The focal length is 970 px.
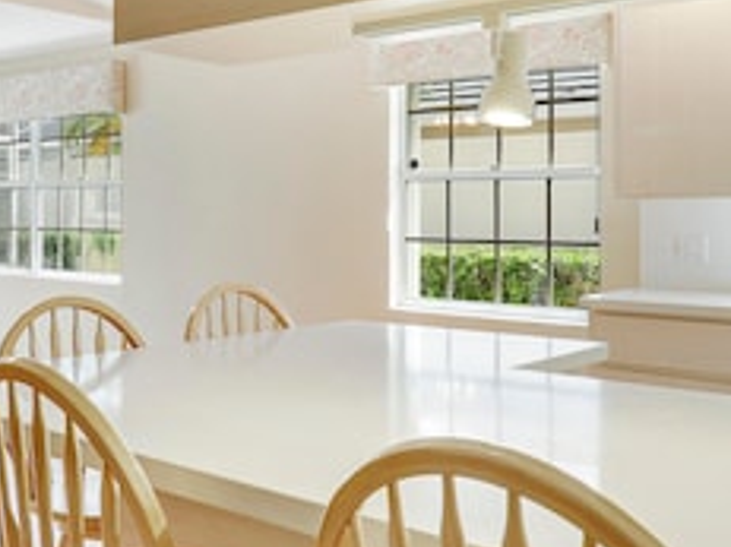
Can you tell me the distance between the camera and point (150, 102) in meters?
6.13

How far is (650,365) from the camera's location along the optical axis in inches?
142

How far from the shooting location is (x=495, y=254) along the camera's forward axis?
472 centimetres

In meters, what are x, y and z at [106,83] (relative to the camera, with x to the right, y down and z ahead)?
(-1.74, -1.27, 6.29)

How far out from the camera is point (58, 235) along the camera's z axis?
708cm

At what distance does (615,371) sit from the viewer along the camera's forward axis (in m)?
3.71

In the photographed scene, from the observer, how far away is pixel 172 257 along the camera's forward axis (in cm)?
600

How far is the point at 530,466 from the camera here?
0.86 metres

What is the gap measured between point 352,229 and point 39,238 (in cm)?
323

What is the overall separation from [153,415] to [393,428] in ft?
1.35

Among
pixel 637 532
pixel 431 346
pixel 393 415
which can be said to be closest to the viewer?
pixel 637 532

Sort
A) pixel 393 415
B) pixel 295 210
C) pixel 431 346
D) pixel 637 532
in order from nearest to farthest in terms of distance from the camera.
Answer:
pixel 637 532 < pixel 393 415 < pixel 431 346 < pixel 295 210

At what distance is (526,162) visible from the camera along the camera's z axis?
4593 millimetres

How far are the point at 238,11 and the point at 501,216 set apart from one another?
3119 mm

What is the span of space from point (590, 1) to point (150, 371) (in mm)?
1149

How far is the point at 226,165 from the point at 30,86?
2.15 meters

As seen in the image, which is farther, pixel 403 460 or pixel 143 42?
pixel 143 42

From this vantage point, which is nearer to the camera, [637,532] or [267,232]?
[637,532]

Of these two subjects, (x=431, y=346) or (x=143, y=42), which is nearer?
(x=143, y=42)

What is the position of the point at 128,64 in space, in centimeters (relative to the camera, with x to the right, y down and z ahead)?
(-161, -141, 634)

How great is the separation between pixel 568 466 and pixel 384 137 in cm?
370

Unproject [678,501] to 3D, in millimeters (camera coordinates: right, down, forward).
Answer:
(364, 266, 1202)

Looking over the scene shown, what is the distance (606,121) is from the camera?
420 centimetres
